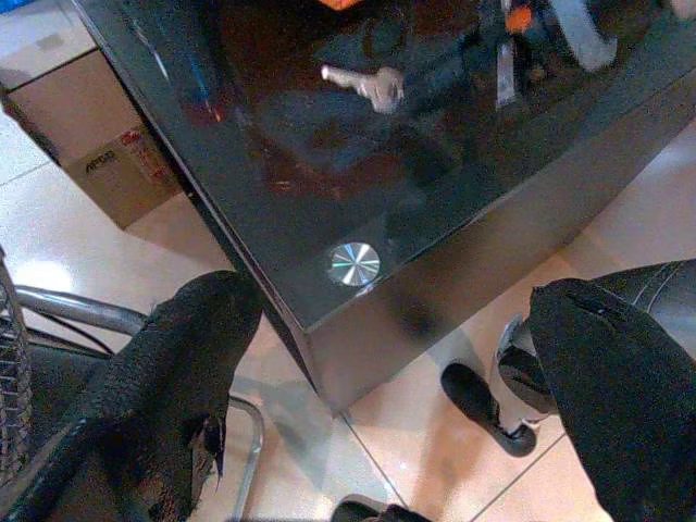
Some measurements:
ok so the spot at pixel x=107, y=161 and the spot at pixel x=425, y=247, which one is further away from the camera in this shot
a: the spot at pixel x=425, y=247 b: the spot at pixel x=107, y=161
b
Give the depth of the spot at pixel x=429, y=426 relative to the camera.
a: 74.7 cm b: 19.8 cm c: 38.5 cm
a
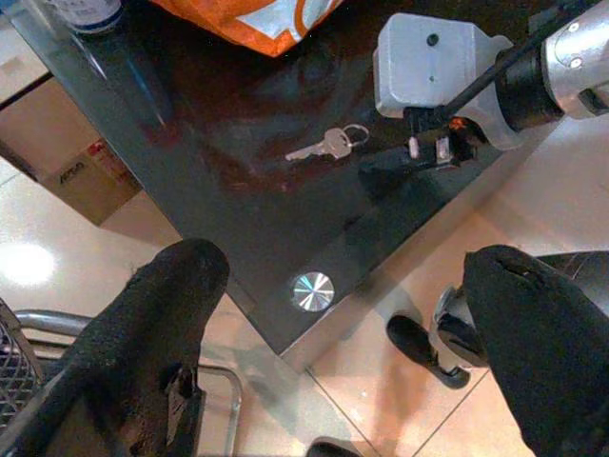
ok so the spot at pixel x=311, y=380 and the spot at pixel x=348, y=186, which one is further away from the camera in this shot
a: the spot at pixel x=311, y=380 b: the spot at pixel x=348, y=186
a
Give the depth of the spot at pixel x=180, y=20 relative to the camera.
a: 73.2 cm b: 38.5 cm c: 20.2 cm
b
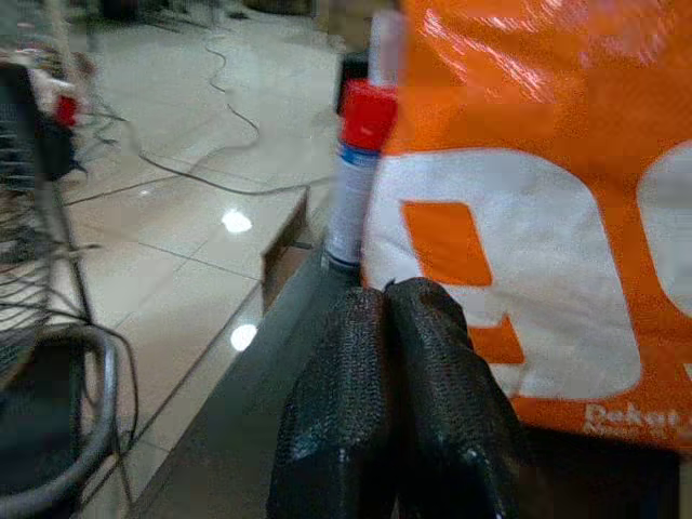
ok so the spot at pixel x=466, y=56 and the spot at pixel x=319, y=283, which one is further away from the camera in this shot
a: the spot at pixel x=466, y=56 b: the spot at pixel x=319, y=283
b
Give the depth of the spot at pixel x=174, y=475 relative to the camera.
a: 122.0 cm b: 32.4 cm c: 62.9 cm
b
